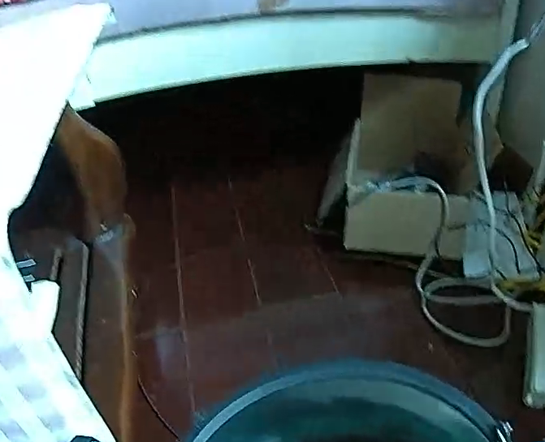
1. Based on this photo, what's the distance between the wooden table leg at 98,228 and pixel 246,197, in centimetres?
I'd say 32.1 centimetres.
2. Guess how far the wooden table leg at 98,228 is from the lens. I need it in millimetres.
I'd say 732 millimetres.
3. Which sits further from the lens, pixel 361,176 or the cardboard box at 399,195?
Pixel 361,176 is further away.
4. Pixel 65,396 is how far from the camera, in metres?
0.236 metres.
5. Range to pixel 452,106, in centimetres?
90.0 centimetres or so.
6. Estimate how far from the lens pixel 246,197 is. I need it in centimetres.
About 96.5 centimetres.
